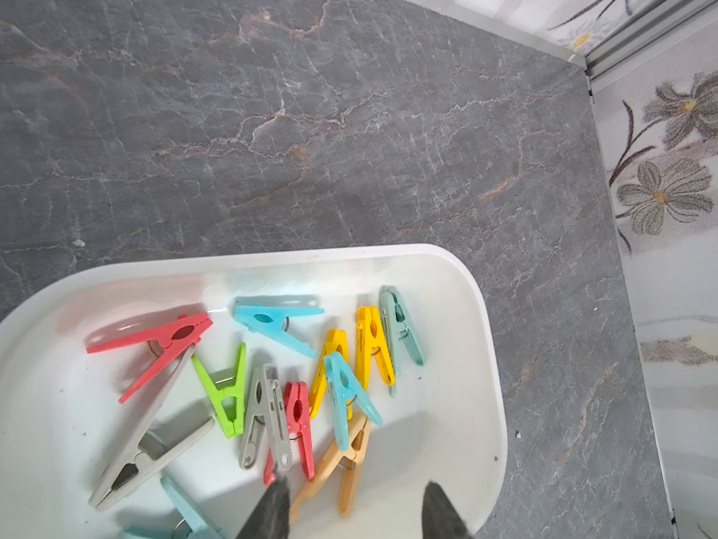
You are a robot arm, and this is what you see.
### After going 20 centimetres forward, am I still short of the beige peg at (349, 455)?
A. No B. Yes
A

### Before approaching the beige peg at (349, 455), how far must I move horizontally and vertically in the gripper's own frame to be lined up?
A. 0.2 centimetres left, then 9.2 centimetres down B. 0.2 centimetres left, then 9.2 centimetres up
A

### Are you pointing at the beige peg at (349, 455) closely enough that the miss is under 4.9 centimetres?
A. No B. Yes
A

